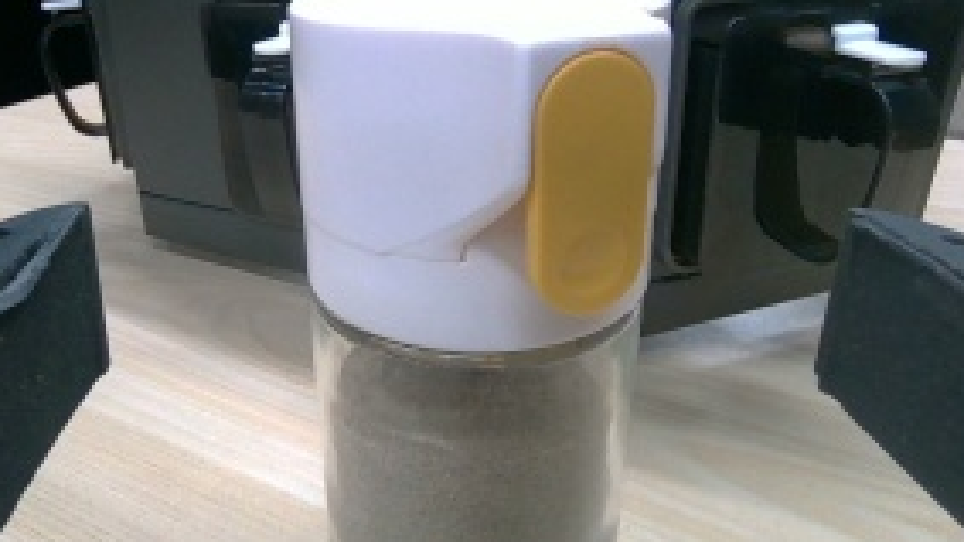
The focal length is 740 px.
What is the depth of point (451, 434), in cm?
12.1
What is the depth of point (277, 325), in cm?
27.5
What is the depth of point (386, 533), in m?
0.136
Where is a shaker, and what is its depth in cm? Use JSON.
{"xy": [482, 80], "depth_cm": 8.9}
